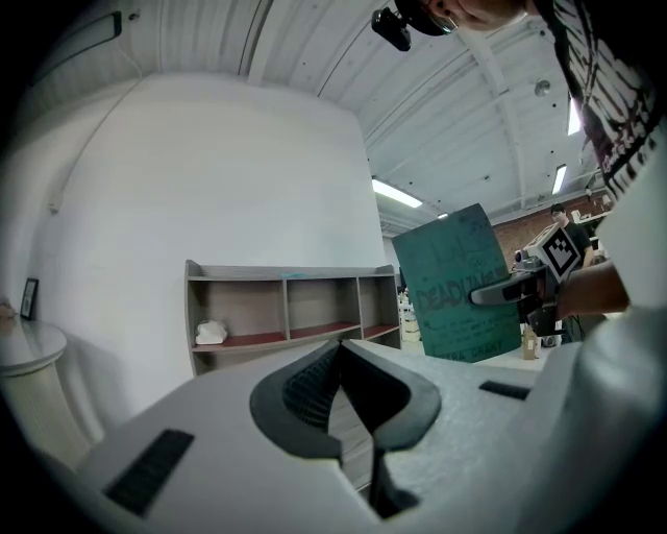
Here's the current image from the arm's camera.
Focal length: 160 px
Question: Measure the book at 458,287 to the surface at 212,315, straight line. (Unit: cm) Just the number.
Answer: 71.7

Question: Checking: how far is the surface at 421,285 from the surface at 271,220 in cm? Just the number.
Answer: 63.9

Question: what is distance of the book at 458,287 to the camera
(Unit: cm) Just the number.
Answer: 21.1

Question: Checking: how far is the surface at 421,285 from my camera right now in cm? Just the number.
Answer: 24.6

